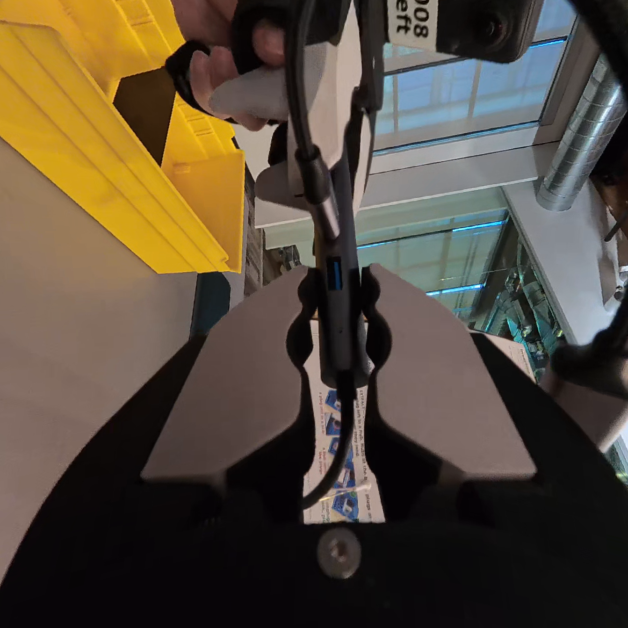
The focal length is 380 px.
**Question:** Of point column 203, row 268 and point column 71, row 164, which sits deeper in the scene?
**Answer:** point column 203, row 268

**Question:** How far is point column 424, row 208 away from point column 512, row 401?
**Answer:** 3891mm

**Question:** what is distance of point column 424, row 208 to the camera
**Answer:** 3647mm

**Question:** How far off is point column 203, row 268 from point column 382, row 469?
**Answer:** 416mm

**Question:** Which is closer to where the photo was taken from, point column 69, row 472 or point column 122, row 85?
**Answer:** point column 69, row 472

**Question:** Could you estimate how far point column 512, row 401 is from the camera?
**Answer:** 75mm

